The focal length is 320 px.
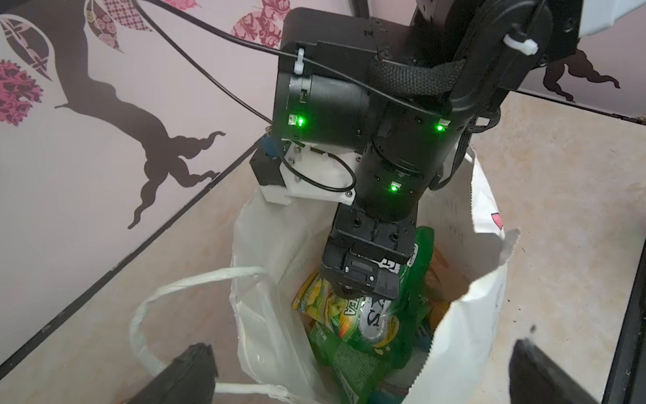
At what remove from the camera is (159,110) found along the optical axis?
0.642 metres

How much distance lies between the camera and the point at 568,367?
0.373 m

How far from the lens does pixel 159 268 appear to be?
24.89 inches

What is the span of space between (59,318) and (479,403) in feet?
2.289

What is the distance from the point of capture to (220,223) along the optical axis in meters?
0.660

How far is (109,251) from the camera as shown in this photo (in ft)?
2.205

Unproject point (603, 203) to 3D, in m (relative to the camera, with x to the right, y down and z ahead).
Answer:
(0.443, 0.002, 0.467)

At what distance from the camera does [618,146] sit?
0.512 meters

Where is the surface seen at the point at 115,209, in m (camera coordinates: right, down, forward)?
(-0.382, 0.009, 0.653)

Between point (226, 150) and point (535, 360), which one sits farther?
point (226, 150)

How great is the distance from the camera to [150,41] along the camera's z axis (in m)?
0.584

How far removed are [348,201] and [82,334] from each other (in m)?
0.565

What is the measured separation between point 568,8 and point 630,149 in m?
0.553

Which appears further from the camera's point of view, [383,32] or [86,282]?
[86,282]

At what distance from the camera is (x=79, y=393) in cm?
53.7

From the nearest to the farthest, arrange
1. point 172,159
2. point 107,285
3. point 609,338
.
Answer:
point 609,338 → point 107,285 → point 172,159

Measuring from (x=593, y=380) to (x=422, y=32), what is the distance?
421 millimetres

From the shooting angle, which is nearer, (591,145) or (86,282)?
(591,145)

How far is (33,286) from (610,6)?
0.806m

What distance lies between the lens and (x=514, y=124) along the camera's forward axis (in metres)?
0.602

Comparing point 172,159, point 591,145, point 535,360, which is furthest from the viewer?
point 172,159

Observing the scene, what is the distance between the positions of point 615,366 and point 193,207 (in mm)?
718

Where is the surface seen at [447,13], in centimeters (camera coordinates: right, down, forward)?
(6.0, -8.4, 14.3)
